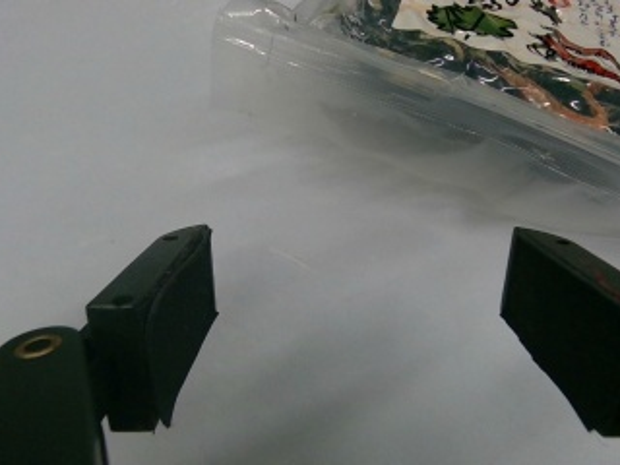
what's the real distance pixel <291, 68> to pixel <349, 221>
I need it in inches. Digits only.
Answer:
3.3
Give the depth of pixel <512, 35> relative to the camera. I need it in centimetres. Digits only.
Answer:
17.3
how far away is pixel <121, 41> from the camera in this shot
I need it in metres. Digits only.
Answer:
0.198
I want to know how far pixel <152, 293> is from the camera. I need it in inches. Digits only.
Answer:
2.7
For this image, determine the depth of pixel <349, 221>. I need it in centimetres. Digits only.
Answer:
15.7
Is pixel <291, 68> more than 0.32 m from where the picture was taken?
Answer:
No
